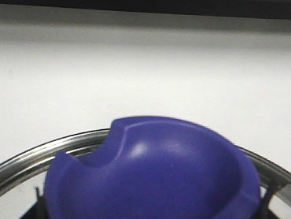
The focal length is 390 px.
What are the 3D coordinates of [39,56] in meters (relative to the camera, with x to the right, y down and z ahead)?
(-0.107, -0.053, 0.394)

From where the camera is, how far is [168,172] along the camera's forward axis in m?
0.125

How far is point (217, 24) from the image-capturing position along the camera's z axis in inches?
17.30

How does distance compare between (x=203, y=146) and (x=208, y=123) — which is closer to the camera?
(x=203, y=146)

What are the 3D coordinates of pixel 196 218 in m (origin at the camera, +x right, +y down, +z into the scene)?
(0.015, 0.032, 0.112)

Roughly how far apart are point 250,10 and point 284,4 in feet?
0.113

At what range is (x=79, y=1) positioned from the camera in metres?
0.322

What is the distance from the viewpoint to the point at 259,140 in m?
0.513

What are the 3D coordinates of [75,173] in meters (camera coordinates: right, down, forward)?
(-0.021, 0.019, 0.116)

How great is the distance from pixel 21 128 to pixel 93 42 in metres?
0.119

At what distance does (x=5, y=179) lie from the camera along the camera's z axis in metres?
0.175

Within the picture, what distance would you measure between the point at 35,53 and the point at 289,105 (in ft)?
1.063

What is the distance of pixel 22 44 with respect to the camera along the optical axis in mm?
385

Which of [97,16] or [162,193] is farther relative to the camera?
[97,16]

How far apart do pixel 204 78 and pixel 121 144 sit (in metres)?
0.344

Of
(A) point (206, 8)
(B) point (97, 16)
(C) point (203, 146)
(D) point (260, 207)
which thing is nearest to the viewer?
(D) point (260, 207)

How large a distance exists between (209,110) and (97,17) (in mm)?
179

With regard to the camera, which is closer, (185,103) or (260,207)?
(260,207)

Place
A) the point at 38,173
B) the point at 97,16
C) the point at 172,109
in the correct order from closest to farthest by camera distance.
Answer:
1. the point at 38,173
2. the point at 97,16
3. the point at 172,109

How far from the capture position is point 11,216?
0.449 m

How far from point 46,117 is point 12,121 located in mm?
35

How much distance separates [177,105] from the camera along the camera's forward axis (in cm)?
46.2

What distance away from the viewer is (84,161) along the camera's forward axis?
12.5cm
